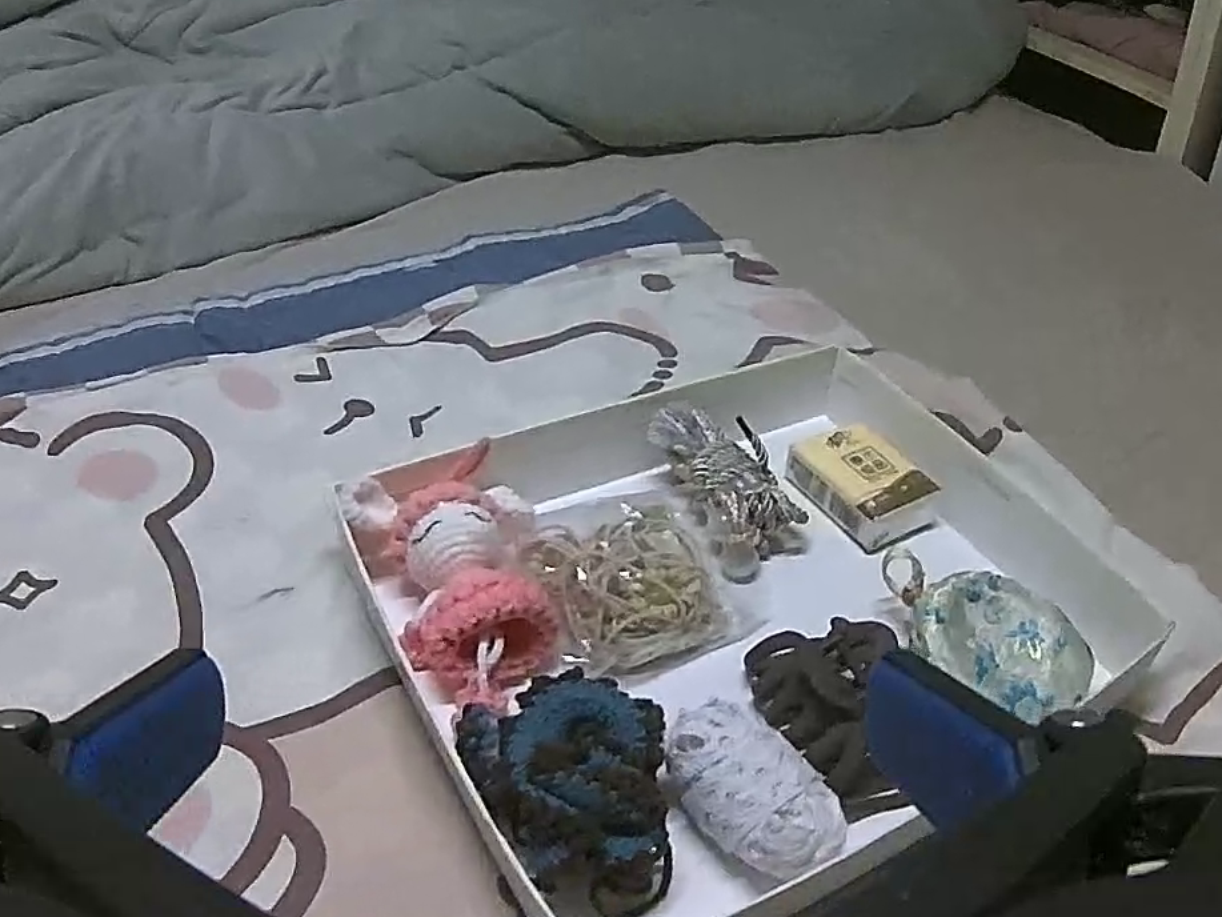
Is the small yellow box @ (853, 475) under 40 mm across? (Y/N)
N

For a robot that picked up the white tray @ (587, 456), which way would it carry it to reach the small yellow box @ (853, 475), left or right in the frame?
right

